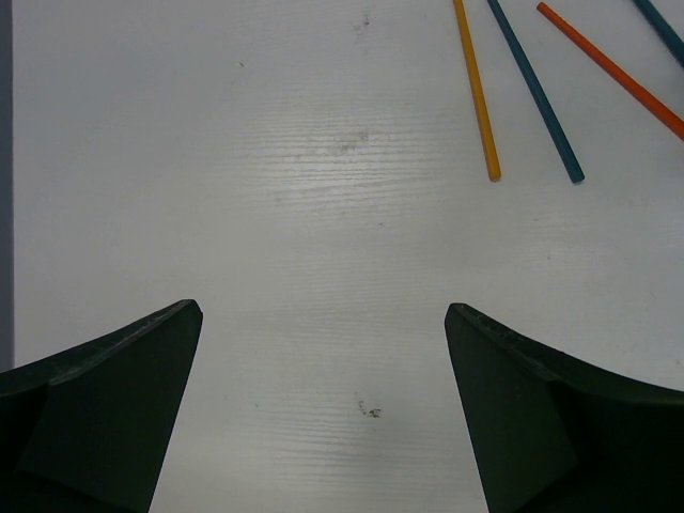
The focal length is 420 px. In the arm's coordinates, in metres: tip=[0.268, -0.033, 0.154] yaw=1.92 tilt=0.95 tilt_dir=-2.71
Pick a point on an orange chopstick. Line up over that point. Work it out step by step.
Orange chopstick: pixel (652, 104)
Spot straight below the gripper: (354, 301)
Gap right in the image: about 0.193 m
Gap up in the image: about 0.128 m
Image right, in the arm's axes = (cos(yaw), sin(yaw)) = (cos(1.92), sin(1.92)) = (-0.342, 0.940)
Image up, in the arm's axes = (-sin(yaw), cos(yaw)) = (-0.940, -0.342)
Move = gap right * image right + gap up * image up = 0.193 * (-0.342, 0.940) + 0.128 * (-0.940, -0.342) = (-0.186, 0.138) m
New position = tip + move = (0.268, -0.033) + (-0.186, 0.138) = (0.082, 0.105) m
Distance to move = sqrt((-0.186)^2 + 0.138^2) = 0.232 m
Lined up already (within 0.02 m)? 0.232 >= 0.02, so no
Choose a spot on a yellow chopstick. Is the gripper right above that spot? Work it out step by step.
Yellow chopstick: pixel (471, 63)
Spot straight below the gripper: (354, 301)
Gap right in the image: about 0.081 m
Gap up in the image: about 0.160 m
Image right, in the arm's axes = (cos(yaw), sin(yaw)) = (cos(1.92), sin(1.92)) = (-0.342, 0.940)
Image up, in the arm's axes = (-sin(yaw), cos(yaw)) = (-0.940, -0.342)
Move = gap right * image right + gap up * image up = 0.081 * (-0.342, 0.940) + 0.160 * (-0.940, -0.342) = (-0.178, 0.021) m
New position = tip + move = (0.268, -0.033) + (-0.178, 0.021) = (0.090, -0.012) m
Distance to move = sqrt((-0.178)^2 + 0.021^2) = 0.179 m
Lined up (within 0.02 m)? 0.179 >= 0.02, so no
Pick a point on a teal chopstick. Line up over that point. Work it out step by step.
Teal chopstick: pixel (573, 168)
Spot straight below the gripper: (354, 301)
Gap right in the image: about 0.143 m
Gap up in the image: about 0.086 m
Image right, in the arm's axes = (cos(yaw), sin(yaw)) = (cos(1.92), sin(1.92)) = (-0.342, 0.940)
Image up, in the arm's axes = (-sin(yaw), cos(yaw)) = (-0.940, -0.342)
Move = gap right * image right + gap up * image up = 0.143 * (-0.342, 0.940) + 0.086 * (-0.940, -0.342) = (-0.130, 0.105) m
New position = tip + move = (0.268, -0.033) + (-0.130, 0.105) = (0.138, 0.072) m
Distance to move = sqrt((-0.130)^2 + 0.105^2) = 0.167 m
Lined up already (within 0.02 m)? 0.167 >= 0.02, so no
